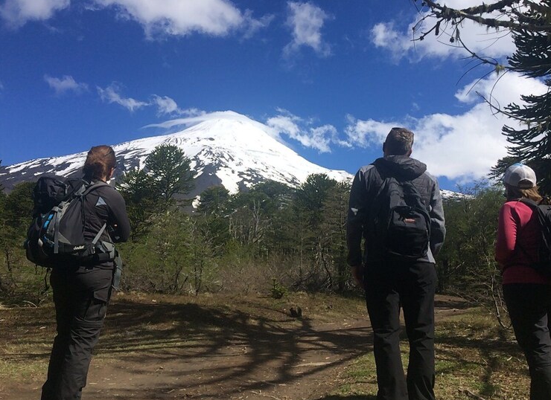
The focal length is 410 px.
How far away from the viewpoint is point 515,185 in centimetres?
273

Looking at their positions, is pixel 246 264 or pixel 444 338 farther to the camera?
pixel 246 264

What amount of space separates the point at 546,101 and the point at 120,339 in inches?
402

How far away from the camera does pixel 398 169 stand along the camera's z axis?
99.7 inches

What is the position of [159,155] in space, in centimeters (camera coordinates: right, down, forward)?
(-774, -301, 2721)

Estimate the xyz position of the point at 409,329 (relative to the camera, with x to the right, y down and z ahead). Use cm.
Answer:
(80, 77, 243)

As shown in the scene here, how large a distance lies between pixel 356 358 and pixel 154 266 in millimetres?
10235

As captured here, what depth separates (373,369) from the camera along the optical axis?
13.3ft

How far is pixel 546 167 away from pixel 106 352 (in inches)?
371

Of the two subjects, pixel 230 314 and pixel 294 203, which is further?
pixel 294 203

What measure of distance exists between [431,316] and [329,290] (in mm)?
19174

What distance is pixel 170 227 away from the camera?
556 inches

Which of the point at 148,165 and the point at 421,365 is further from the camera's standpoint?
the point at 148,165

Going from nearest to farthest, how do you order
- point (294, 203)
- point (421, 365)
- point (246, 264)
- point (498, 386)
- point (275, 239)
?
point (421, 365) < point (498, 386) < point (246, 264) < point (275, 239) < point (294, 203)

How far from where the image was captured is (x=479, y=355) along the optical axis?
183 inches

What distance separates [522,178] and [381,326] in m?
1.40

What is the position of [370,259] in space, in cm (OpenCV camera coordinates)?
(56, 35, 241)

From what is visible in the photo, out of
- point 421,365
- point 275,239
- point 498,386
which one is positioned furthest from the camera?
point 275,239

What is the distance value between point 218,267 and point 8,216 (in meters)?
8.16

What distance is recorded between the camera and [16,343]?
6.61 meters

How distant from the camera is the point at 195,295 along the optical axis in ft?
47.6

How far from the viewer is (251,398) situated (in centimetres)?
352

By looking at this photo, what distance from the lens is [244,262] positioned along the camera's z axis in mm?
18583
